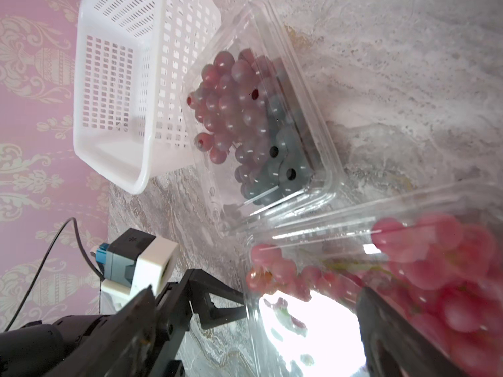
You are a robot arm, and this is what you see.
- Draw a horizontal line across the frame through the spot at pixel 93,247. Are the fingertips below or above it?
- Below
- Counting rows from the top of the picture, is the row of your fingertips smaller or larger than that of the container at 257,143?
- Larger
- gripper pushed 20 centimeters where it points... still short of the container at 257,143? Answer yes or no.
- No
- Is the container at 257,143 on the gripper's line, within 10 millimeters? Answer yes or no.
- No
